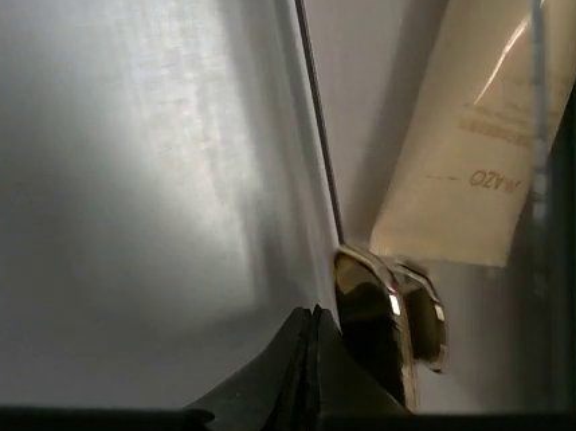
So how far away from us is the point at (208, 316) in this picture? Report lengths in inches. 5.5 inches
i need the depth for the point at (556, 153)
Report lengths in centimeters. 17.0 centimeters
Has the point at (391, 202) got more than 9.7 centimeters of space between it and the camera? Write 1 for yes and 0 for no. 1
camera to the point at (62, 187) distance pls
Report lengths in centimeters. 12.2 centimeters
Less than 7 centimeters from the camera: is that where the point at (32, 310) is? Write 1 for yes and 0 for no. 0
